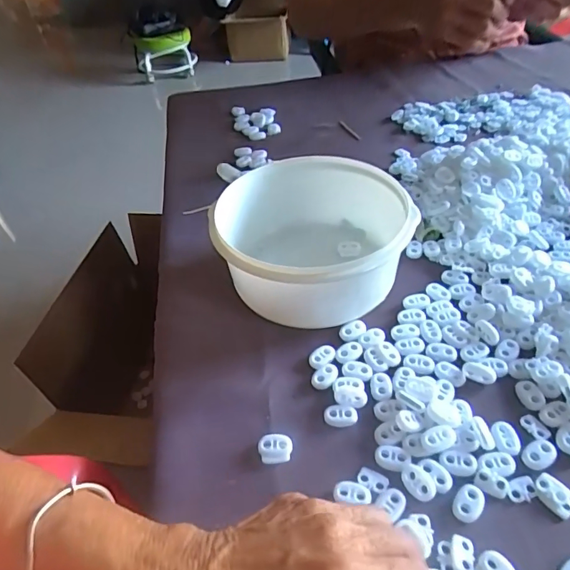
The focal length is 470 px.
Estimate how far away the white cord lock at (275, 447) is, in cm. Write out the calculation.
Edge pixels: (257, 448), (293, 448)
Real span ≈ 2.3 cm
Apparent span = 293 - 257 = 36 px
Distance from the camera = focal length × real span / apparent span = 470 × 2.3 / 36 = 30.0 cm
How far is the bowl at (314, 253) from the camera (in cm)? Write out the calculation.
Edge pixels: (207, 218), (421, 218)
Real span ≈ 18.1 cm
Apparent span = 421 - 207 = 214 px
Distance from the camera = focal length × real span / apparent span = 470 × 18.1 / 214 = 39.8 cm
